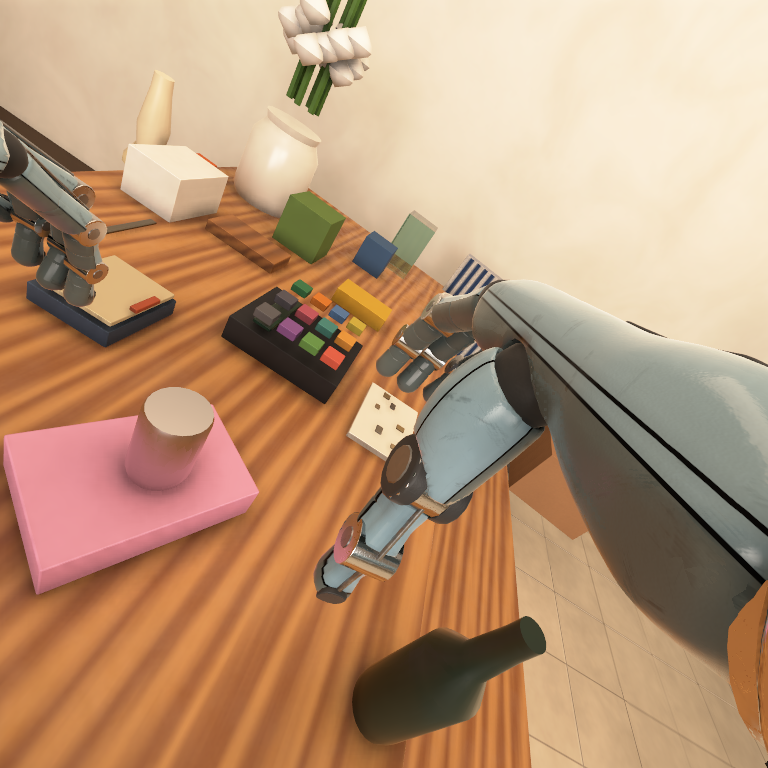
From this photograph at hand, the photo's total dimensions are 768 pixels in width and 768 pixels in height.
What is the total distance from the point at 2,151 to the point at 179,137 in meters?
2.181

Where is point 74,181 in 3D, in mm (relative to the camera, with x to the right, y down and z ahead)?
(-170, -111, 211)

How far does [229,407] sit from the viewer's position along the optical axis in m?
0.587

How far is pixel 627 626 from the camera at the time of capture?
2.000m

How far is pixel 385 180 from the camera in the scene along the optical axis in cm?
174.4

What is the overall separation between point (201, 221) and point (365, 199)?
1055 mm

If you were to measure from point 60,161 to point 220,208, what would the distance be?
5.771 feet

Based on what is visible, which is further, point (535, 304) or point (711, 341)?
point (711, 341)

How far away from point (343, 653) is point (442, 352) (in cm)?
38.8

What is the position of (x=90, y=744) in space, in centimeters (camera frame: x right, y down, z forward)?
(-22.4, 27.5, 29.4)

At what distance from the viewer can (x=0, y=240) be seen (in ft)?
1.869

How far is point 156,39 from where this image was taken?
1665 millimetres

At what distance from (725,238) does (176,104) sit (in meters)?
2.462

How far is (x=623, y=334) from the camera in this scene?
8.2cm

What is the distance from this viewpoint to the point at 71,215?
0.636ft

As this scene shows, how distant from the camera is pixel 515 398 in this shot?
4.01 inches

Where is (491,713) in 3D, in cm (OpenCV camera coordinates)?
(21.3, 65.3, 76.4)

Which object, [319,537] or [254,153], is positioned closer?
[319,537]

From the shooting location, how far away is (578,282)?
5.842 feet

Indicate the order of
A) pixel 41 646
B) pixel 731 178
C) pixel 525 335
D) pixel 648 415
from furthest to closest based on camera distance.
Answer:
1. pixel 731 178
2. pixel 41 646
3. pixel 525 335
4. pixel 648 415

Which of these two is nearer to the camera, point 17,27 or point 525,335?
point 525,335

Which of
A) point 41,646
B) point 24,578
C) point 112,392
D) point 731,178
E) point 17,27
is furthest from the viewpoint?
point 17,27

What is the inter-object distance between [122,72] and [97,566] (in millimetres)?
2311
